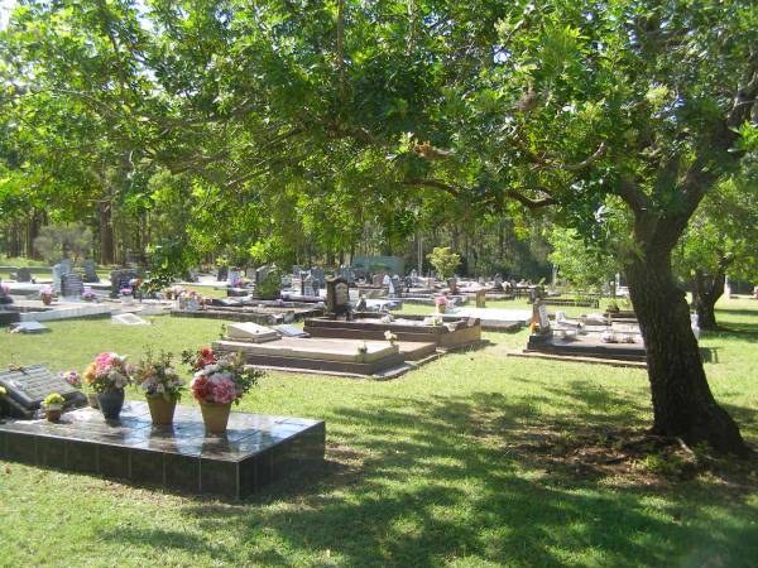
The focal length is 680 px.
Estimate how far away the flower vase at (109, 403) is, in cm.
744.5
